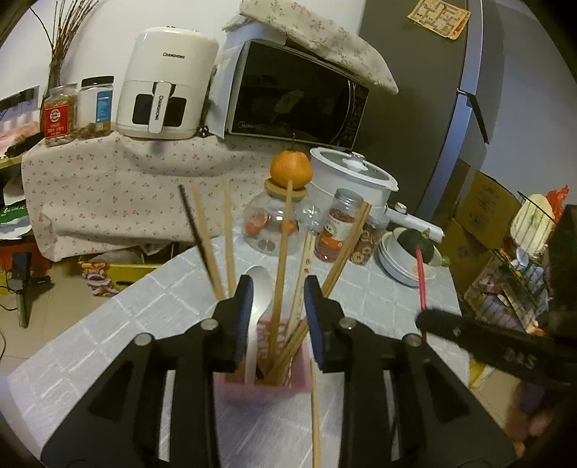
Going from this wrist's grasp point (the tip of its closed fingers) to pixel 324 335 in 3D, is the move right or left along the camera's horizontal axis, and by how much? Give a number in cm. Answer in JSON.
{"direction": "right", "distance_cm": 1.8}

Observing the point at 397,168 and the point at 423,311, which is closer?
the point at 423,311

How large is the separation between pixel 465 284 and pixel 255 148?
1.224 metres

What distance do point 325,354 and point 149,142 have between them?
1.807 feet

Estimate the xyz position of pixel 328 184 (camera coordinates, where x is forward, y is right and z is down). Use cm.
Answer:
(46.7, 10.7, -9.2)

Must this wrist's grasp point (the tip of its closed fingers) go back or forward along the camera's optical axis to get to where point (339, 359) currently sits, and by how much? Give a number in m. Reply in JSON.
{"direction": "back", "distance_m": 0.062}

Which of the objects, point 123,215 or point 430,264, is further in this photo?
point 123,215

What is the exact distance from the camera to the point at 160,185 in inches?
19.86

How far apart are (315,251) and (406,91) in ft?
2.406

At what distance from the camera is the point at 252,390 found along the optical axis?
13.5cm

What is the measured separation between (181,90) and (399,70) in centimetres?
81.3

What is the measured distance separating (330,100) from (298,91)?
4.64 inches

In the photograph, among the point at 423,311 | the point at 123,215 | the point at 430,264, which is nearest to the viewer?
the point at 423,311

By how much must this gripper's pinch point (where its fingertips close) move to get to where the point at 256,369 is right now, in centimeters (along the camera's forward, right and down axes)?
(5.2, -2.2, 10.3)

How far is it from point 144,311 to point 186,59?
1.703 feet

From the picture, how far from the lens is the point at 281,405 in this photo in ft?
0.649

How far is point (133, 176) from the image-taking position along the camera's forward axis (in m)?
0.450

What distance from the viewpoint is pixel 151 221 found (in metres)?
0.508

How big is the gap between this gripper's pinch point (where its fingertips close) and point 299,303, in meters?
0.074

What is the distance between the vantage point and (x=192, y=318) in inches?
10.71

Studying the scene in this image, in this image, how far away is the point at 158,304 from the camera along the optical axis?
272 millimetres

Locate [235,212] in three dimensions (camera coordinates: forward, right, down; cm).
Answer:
(64.0, -12.6, -4.4)

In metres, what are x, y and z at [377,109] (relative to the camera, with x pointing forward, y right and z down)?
(0.766, 0.411, -0.490)

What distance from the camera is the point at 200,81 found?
1.449ft

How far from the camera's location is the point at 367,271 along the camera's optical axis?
1.504 ft

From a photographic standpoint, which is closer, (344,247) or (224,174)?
(344,247)

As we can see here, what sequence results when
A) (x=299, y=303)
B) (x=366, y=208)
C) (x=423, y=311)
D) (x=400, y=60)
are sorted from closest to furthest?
(x=423, y=311)
(x=366, y=208)
(x=299, y=303)
(x=400, y=60)
